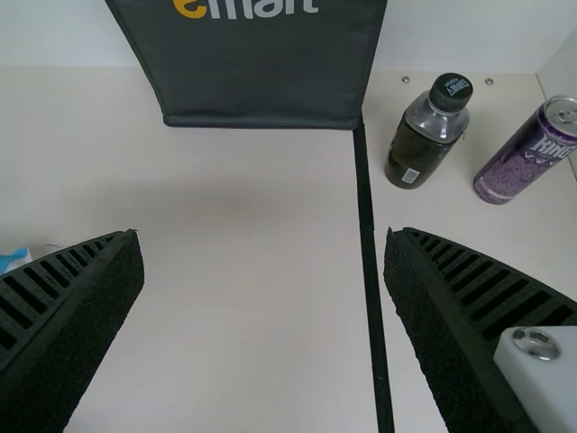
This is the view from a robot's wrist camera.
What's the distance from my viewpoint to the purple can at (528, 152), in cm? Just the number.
39.4
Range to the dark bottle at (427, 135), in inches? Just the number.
15.5
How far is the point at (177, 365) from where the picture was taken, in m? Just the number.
0.398
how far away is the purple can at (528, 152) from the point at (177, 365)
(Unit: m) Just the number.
0.463
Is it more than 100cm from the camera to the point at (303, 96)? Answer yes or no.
No.
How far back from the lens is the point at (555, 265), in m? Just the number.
0.459
